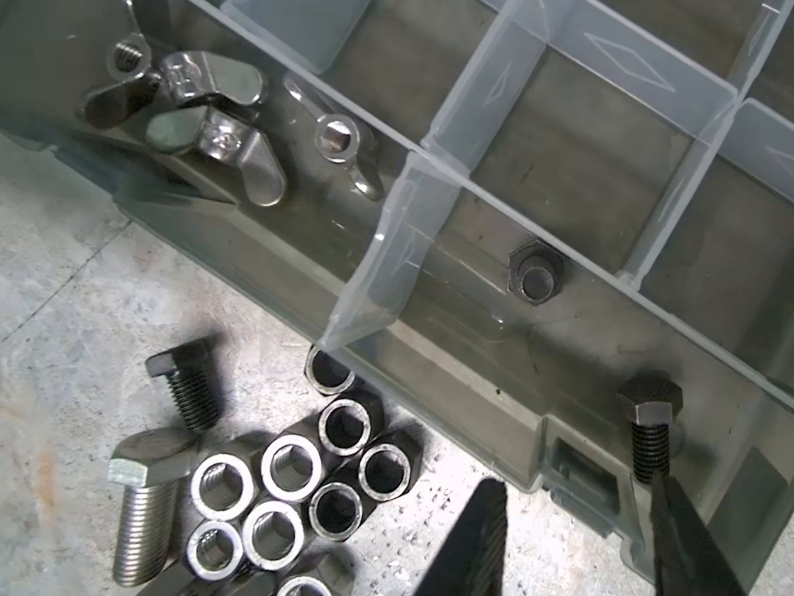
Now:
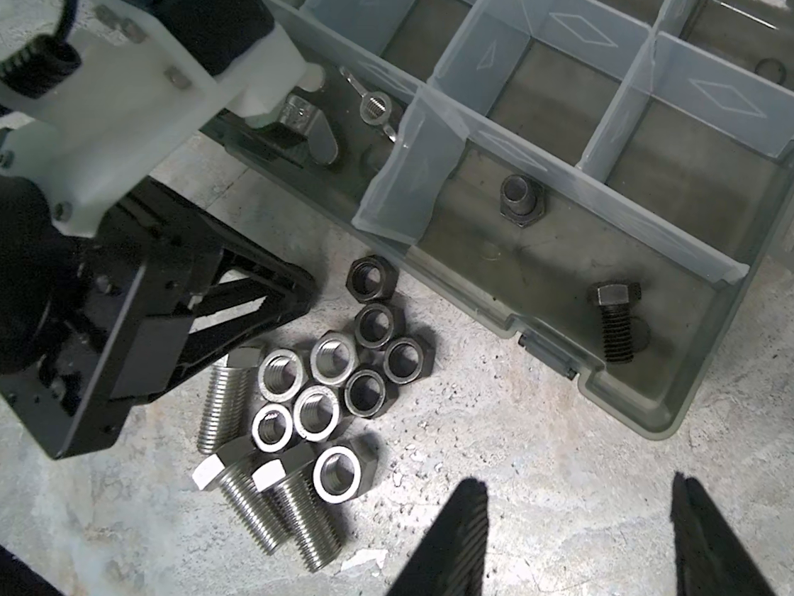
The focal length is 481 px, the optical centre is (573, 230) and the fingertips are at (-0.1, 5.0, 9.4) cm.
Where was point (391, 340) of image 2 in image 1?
[367, 445]
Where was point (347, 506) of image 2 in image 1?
out of view
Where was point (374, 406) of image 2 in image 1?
[349, 525]
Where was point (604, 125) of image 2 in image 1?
[671, 229]
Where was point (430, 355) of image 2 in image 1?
[417, 458]
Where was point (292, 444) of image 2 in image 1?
[243, 574]
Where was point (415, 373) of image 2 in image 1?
[399, 488]
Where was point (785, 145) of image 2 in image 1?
out of view
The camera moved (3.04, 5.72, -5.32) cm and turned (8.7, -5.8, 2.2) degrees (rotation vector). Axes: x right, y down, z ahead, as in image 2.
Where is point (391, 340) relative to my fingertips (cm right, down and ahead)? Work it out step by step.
Match in image 1: (367, 445)
Lens distortion: small
With the camera's turn undone = (367, 445) rotated by (-8.7, 5.8, -2.2) degrees = (418, 537)
Shift in y = 537 - 340 = 197 px
Pixels from centre = 537 - 230 = 307 px
Depth = (focal length * move down - pixels from centre * move ahead) / shift = (481 * 5.72 - 307 * (-5.32)) / 197 = (2751.32 - (-1633.24)) / 197 = 4384.56 / 197 = 22.3 cm
Right of the camera: about -8.4 cm
Down from the camera: about 4.8 cm
Offset = (right, down, depth) - fingertips = (-8.4, 4.8, 22.3) - (-0.1, 5.0, 9.4) = (-8.3, -0.2, 12.9) cm
Would the fingertips close on that exact spot? no
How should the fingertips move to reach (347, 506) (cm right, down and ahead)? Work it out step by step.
Match in image 1: out of view, so can't triangulate
Depth by eye: about 22.6 cm
Right of the camera: about -10.7 cm
Down from the camera: about 12.2 cm
Offset = (right, down, depth) - fingertips = (-10.7, 12.2, 22.6) - (-0.1, 5.0, 9.4) = (-10.6, 7.2, 13.2) cm
Would the fingertips close on that exact spot? no
